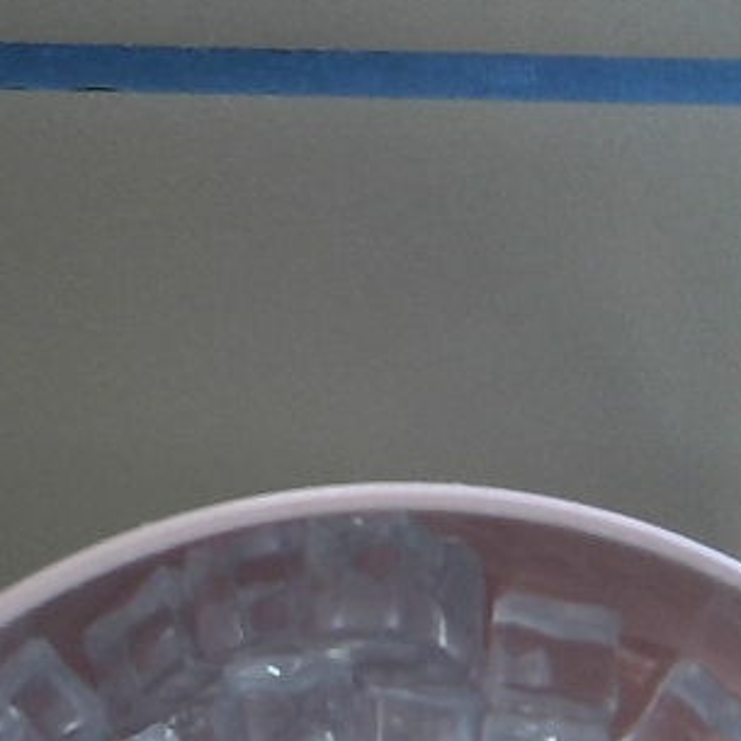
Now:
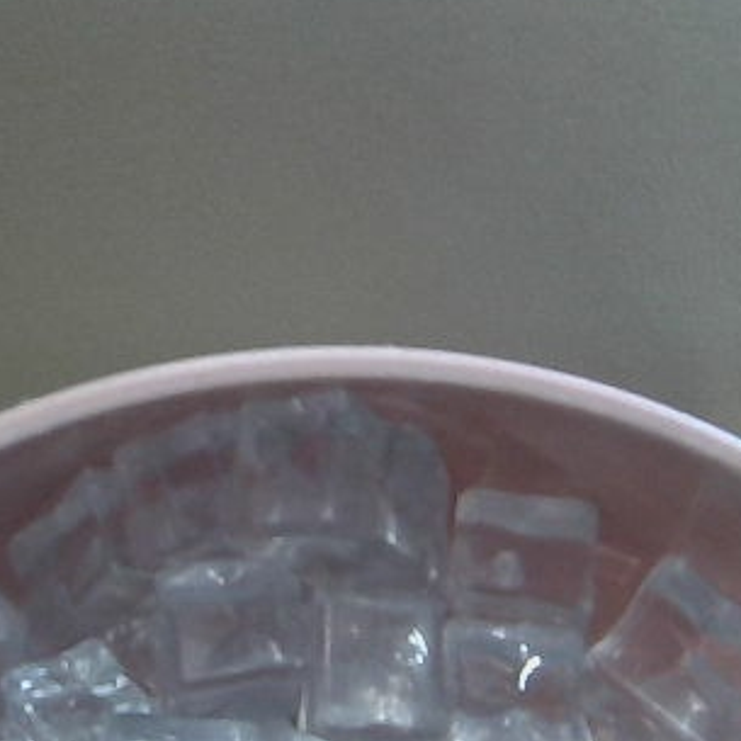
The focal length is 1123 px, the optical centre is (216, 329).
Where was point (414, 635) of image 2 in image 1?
[456, 728]
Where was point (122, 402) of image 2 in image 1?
[228, 524]
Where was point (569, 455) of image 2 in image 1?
[598, 569]
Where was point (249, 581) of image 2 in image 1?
[303, 674]
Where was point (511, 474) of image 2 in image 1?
[542, 582]
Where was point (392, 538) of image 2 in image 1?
[443, 641]
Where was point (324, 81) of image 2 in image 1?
[369, 214]
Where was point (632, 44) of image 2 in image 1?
[646, 188]
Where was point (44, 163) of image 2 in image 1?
[116, 282]
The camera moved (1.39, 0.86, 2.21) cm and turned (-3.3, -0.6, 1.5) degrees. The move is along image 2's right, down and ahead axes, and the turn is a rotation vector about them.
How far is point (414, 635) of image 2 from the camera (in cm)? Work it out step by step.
Same point in image 1: (456, 728)
Lens distortion: small
With the camera's turn undone = (456, 728) rotated by (3.3, 0.6, -1.5) degrees = (473, 651)
Shift in x = 473 - 414 = 59 px
Pixels from centre = 473 - 216 = 257 px
Depth = (focal length · move right - pixels from centre · move ahead) / shift = (1123 · 1.39 - 257 · 2.21) / 59 = (1560.97 - 567.97) / 59 = 993 / 59 = 16.8 cm
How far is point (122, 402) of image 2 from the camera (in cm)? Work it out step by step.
Same point in image 1: (228, 524)
Lens distortion: small
With the camera's turn undone = (228, 524) rotated by (3.3, 0.6, -1.5) degrees = (244, 457)
Shift in x = 244 - 122 = 122 px
Pixels from centre = 244 - 216 = 28 px
Depth = (focal length · move right - pixels from centre · move ahead) / shift = (1123 · 1.39 - 28 · 2.21) / 122 = (1560.97 - 61.88) / 122 = 1499.09 / 122 = 12.3 cm
